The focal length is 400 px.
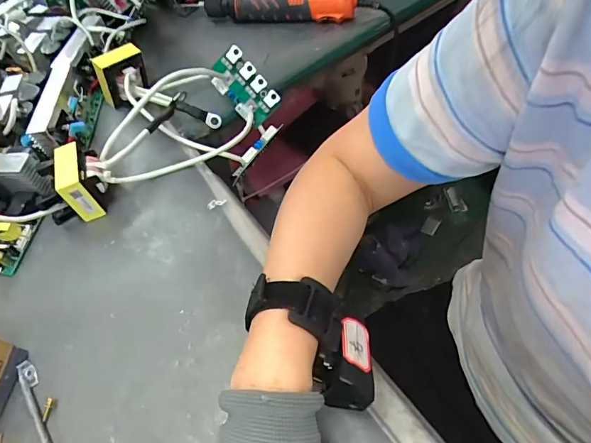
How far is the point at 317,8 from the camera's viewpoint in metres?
0.571

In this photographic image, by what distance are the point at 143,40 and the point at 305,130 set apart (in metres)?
0.494

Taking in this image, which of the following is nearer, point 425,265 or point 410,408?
point 410,408

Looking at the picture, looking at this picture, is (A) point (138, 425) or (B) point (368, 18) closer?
(A) point (138, 425)

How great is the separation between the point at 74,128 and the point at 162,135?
97mm

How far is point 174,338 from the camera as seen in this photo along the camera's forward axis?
34.5 centimetres

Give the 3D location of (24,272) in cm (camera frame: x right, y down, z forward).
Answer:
(-28.1, 5.3, 40.0)

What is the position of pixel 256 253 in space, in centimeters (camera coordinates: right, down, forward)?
(-3.8, 3.1, 38.3)

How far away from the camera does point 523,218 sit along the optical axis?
0.303 meters

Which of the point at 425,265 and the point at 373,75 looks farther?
the point at 425,265

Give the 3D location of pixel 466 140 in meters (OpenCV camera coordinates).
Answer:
(0.108, -0.052, 0.266)

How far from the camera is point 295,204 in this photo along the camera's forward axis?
33.0 cm

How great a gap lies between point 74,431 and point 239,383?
0.585ft

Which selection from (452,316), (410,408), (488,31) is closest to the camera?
(488,31)

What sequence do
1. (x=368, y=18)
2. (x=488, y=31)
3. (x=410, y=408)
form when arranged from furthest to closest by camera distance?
1. (x=368, y=18)
2. (x=410, y=408)
3. (x=488, y=31)

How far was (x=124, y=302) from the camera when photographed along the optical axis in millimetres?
365

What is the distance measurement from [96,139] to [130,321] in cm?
27.2

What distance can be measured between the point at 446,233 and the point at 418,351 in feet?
2.334

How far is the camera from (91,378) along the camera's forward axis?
333mm

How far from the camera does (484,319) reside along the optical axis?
1.354ft

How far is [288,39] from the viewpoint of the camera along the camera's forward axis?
59.8cm

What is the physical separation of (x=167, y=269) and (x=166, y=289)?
0.023 meters

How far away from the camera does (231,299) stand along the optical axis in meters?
0.359
